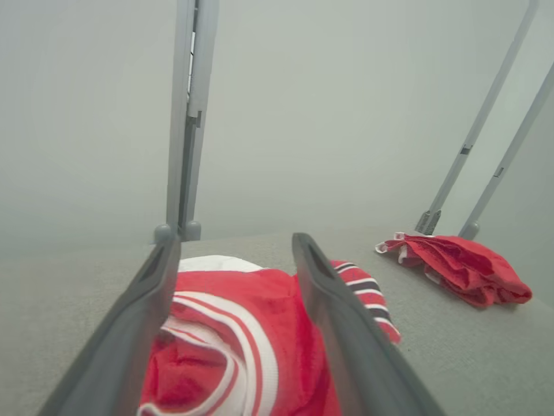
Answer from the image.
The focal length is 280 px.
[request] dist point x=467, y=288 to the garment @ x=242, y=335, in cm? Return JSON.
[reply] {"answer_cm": 33.4}
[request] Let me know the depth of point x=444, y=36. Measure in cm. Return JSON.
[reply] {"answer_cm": 78.8}
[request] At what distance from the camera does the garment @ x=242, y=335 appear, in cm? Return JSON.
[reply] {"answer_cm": 14.1}
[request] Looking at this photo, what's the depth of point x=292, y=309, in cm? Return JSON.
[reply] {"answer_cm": 15.8}
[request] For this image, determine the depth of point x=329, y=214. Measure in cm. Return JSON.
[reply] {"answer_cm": 90.4}
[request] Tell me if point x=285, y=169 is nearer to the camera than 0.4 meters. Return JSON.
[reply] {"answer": false}
